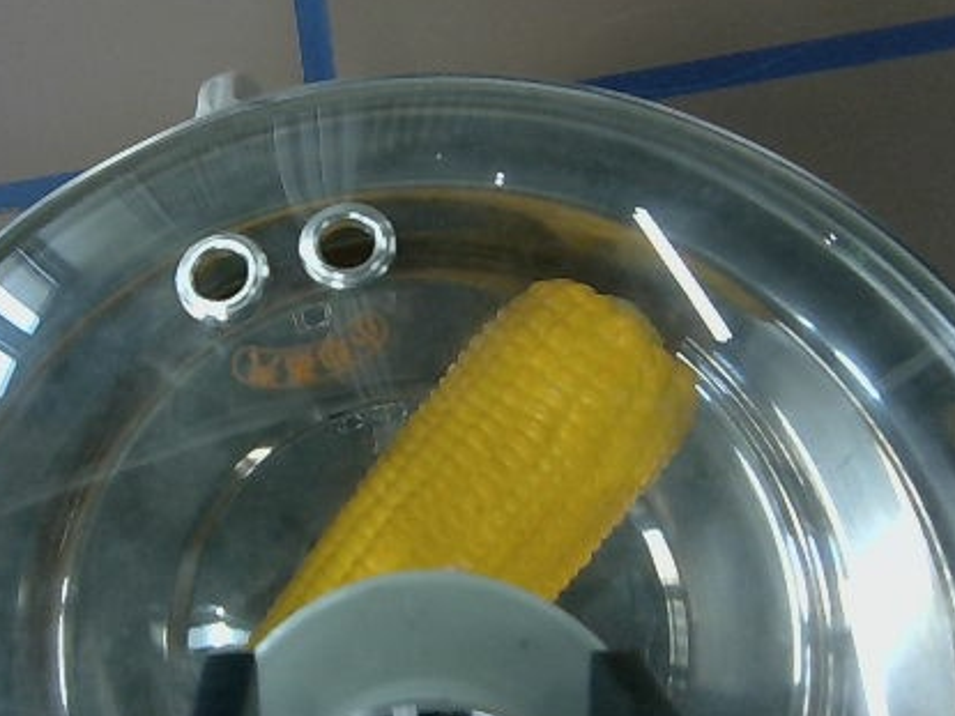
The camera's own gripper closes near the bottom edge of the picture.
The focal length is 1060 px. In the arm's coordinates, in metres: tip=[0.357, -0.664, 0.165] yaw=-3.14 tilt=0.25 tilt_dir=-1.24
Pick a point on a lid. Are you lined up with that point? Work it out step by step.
Lid: at (88, 466)
Where the gripper would land: (426, 710)
Error right in the picture ≈ -0.076 m
Error up in the picture ≈ 0.038 m
Picture right, in the arm's axes = (cos(yaw), sin(yaw)) = (cos(-3.14), sin(-3.14)) = (-1.000, -0.002)
Picture up, in the arm's axes = (-sin(yaw), cos(yaw)) = (0.002, -1.000)
Move = error right × picture right + error up × picture up = -0.076 × (-1.000, -0.002) + 0.038 × (0.002, -1.000) = (0.076, -0.038) m
Target = tip + move = (0.357, -0.664) + (0.076, -0.038) = (0.433, -0.702) m
Distance to move = √(0.076² + (-0.038)²) = 0.085 m
Lined up (within 0.02 m)? 0.085 ≥ 0.02, so no
